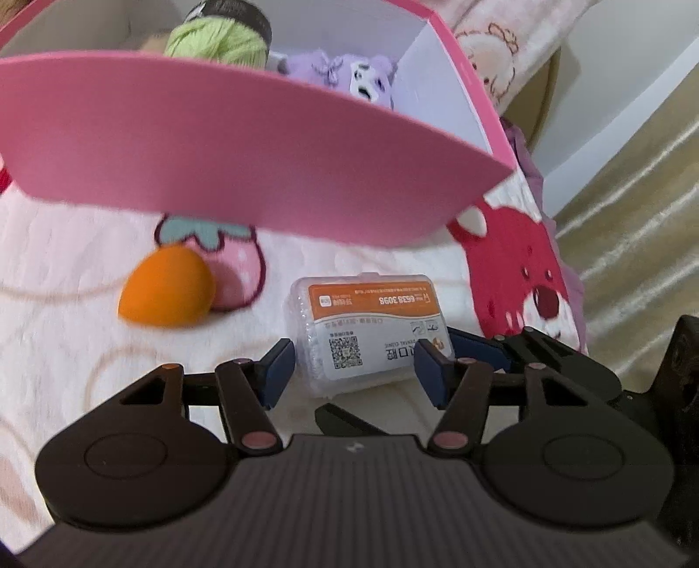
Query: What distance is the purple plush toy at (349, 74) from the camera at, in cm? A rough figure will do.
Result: 24 cm
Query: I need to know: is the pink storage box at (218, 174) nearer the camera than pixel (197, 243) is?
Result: Yes
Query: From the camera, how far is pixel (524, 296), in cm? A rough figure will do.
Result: 28 cm
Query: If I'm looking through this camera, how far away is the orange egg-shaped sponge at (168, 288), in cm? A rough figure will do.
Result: 13 cm
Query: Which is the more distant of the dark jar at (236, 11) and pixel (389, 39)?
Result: Pixel (389, 39)
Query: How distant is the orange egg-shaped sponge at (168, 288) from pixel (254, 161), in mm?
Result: 69 mm
